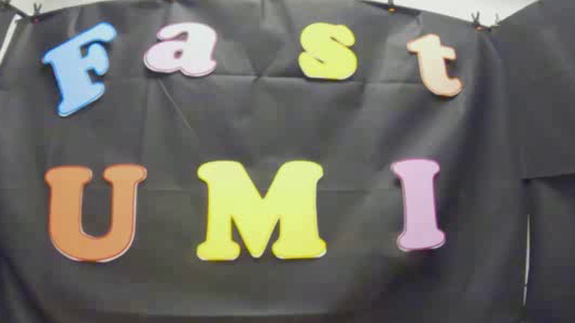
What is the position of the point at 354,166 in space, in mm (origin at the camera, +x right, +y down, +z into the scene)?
(200, 13, 1043)

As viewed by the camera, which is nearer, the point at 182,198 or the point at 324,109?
the point at 182,198

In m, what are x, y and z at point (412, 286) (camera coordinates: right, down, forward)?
(0.383, 0.419, 0.951)

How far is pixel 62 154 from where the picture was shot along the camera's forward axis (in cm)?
95.6

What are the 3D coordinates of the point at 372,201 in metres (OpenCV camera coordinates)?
(0.249, 0.131, 1.011)

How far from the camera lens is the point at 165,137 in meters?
1.005

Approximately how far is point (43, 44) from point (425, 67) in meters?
1.419

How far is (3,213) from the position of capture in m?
0.844

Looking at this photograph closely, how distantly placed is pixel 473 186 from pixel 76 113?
4.317ft

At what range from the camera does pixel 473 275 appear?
0.971m

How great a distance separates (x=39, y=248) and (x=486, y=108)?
62.20 inches

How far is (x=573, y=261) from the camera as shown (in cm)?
79.4

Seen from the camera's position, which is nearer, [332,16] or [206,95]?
[206,95]

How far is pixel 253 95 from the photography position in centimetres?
107.5

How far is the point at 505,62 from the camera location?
1.167m

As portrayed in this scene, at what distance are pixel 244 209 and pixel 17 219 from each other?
2.395 feet

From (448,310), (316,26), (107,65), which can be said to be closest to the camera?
(448,310)

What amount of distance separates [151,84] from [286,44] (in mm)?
464

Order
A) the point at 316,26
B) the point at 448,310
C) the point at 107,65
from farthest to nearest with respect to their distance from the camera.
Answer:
the point at 316,26, the point at 107,65, the point at 448,310

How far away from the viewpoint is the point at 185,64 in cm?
108.3

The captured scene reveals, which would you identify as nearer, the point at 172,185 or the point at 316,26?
the point at 172,185

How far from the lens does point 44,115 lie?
98.6 cm

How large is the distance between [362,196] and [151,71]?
80.5cm
